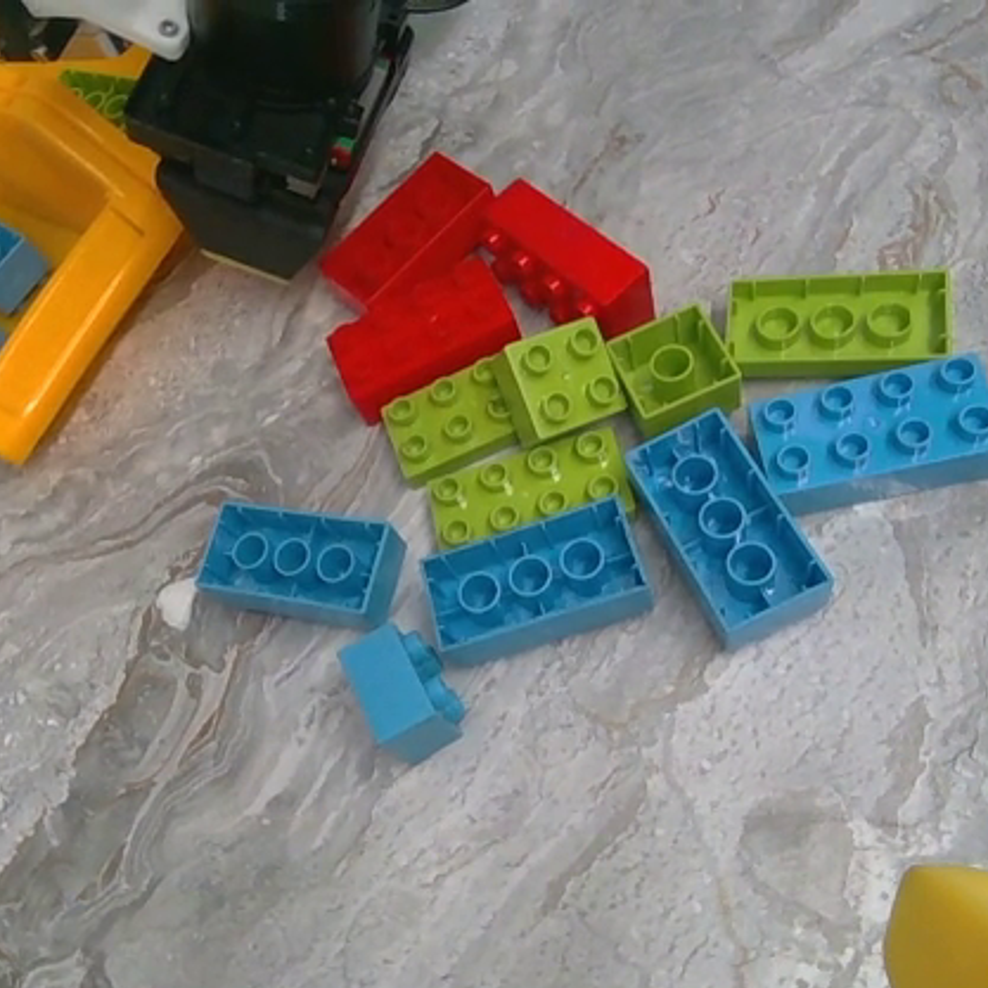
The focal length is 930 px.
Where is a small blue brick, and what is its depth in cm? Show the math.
Location: (285, 562)
Edge pixels: (207, 547), (396, 579)
Apparent span = sqrt((396 - 207)**2 + (579 - 547)**2) = 192 px
Actual span ~ 6.7 cm
Depth = focal length * actual span / apparent span = 930 * 6.7 / 192 = 32.5 cm
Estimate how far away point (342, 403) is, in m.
0.350
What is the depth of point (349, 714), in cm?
30.3
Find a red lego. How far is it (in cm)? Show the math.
Location: (569, 271)
Edge pixels: (487, 213), (644, 324)
Apparent span = sqrt((644 - 487)**2 + (324 - 213)**2) = 192 px
Actual span ~ 6.6 cm
Depth = focal length * actual span / apparent span = 930 * 6.6 / 192 = 32.0 cm
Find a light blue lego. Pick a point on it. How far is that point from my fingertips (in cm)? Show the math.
Where the fingertips would meet: pixel (422, 919), depth ~ 9.3 cm
Light blue lego: pixel (910, 427), depth ~ 25.9 cm
Ahead = object depth - fingertip depth = 25.9 - 9.3 = 16.6 cm
Right of the fingertips ~ 13.9 cm
Down from the fingertips ~ -7.5 cm
Straight-line distance = sqrt(ahead**2 + right**2 + down**2) = sqrt(16.6**2 + 13.9**2 + (-7.5)**2) = 22.9 cm
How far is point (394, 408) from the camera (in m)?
0.325
